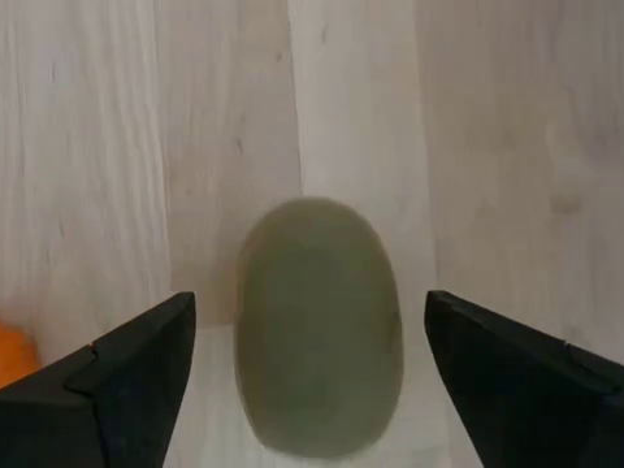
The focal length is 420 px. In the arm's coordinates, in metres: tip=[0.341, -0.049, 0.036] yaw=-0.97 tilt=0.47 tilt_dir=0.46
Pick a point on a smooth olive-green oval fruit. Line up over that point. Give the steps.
Smooth olive-green oval fruit: at (320, 326)
Spot straight below the gripper: (293, 301)
Gap right in the picture ~ 0.009 m
Gap up in the picture ~ -0.008 m
Picture right, in the arm's axes = (cos(yaw), sin(yaw)) = (cos(-0.97), sin(-0.97)) = (0.565, -0.825)
Picture up, in the arm's axes = (-sin(yaw), cos(yaw)) = (0.825, 0.565)
Move = gap right * picture right + gap up * picture up = 0.009 * (0.565, -0.825) + (-0.008) * (0.825, 0.565) = (-0.002, -0.012) m
New position = tip + move = (0.341, -0.049) + (-0.002, -0.012) = (0.339, -0.061) m
Distance to move = sqrt((-0.002)**2 + (-0.012)**2) = 0.012 m
Lined up to begin with (within 0.02 m)? 0.012 < 0.02, so yes
